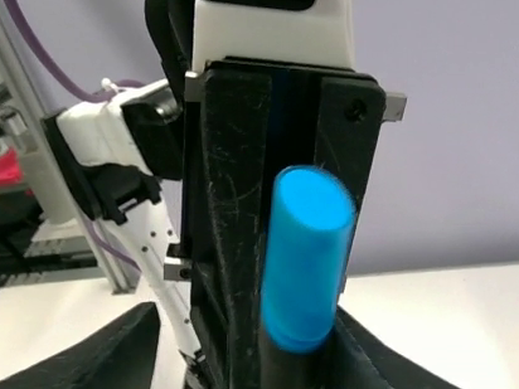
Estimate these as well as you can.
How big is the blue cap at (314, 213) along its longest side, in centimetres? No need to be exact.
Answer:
about 4 cm
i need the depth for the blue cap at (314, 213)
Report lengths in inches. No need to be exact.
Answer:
about 4 in
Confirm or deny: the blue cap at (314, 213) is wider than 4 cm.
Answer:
no
